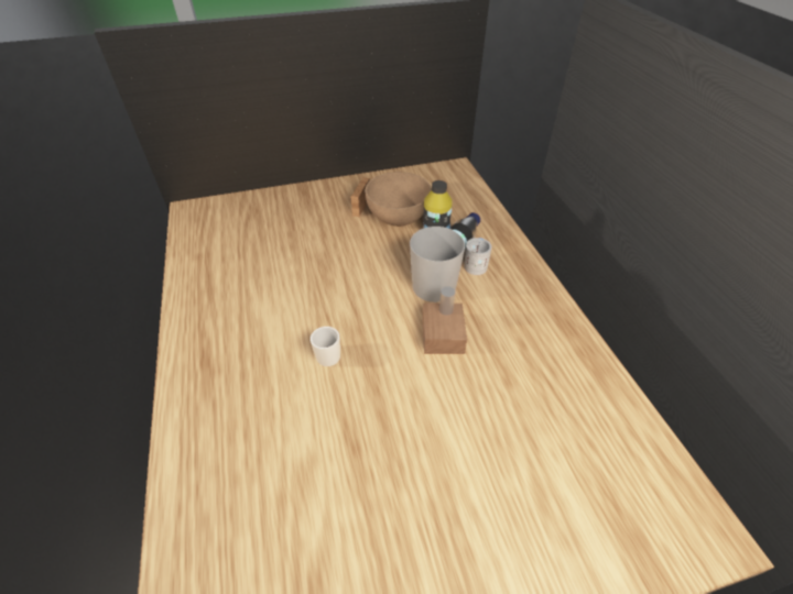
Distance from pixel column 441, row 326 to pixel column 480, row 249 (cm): 22.4 cm
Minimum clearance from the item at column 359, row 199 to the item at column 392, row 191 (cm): 1.4 cm
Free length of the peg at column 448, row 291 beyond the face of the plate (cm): 4.5 cm
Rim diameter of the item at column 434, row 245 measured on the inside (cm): 9.3 cm
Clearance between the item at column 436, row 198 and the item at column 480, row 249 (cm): 7.5 cm
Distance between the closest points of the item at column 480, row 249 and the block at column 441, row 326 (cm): 11.6 cm
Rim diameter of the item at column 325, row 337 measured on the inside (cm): 4.1 cm
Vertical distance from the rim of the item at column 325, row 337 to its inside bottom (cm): 4.7 cm
